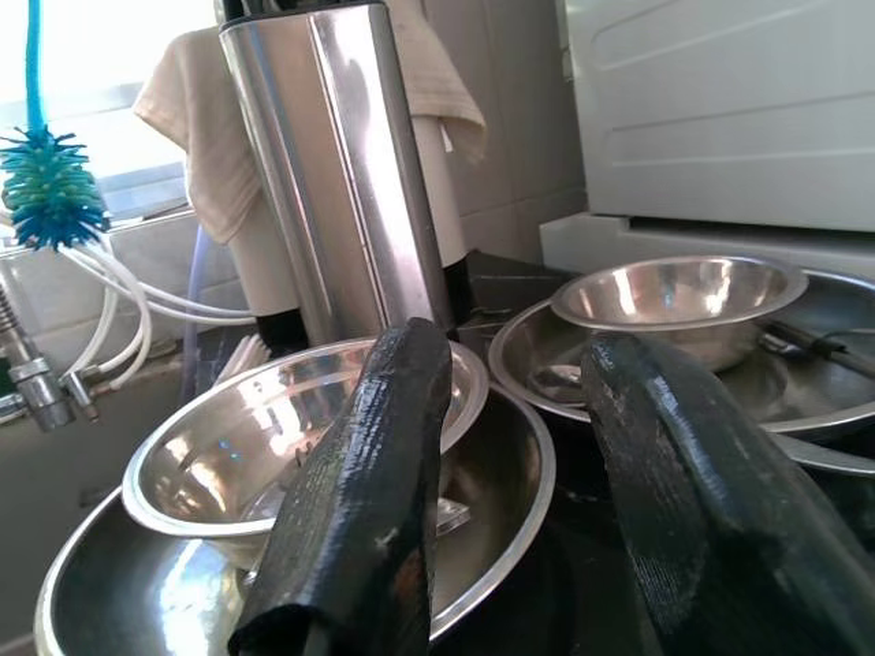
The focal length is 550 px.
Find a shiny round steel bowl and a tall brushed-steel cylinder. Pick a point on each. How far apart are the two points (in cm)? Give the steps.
Shiny round steel bowl: at (131, 591), depth ≈ 20.9 cm
Tall brushed-steel cylinder: at (317, 74), depth ≈ 33.9 cm
Gap in the image plane ≈ 25.9 cm
Depth gap = 33.9 − 20.9 = 13.0 cm
Total distance = √(gap in the image plane² + depth gap²) = √(25.9² + 13.0²) = 29.0 cm
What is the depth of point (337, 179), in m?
0.35
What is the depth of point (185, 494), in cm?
22.3
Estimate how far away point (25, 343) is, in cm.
38.6
